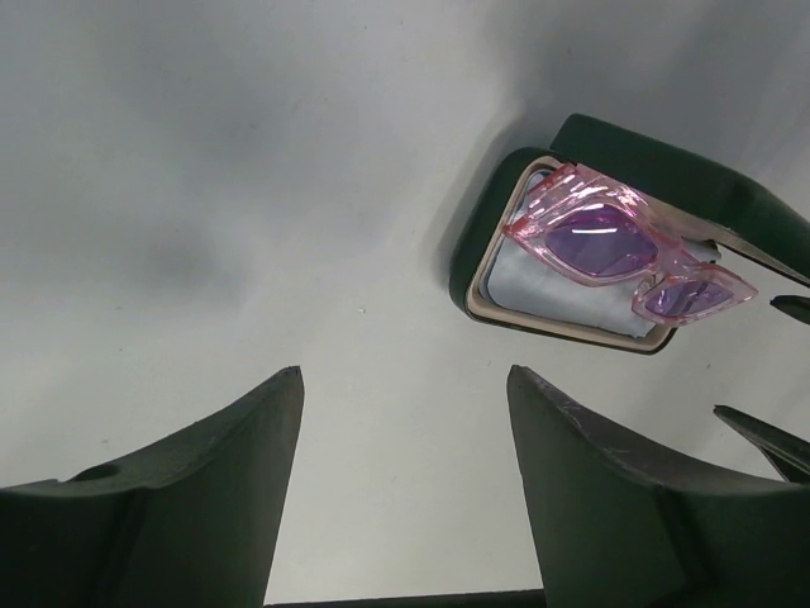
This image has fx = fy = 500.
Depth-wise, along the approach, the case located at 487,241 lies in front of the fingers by 56 millimetres.
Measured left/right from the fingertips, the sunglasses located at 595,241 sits 76 millimetres right.
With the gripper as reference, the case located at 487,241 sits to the right.
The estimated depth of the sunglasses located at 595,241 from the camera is 195 millimetres.
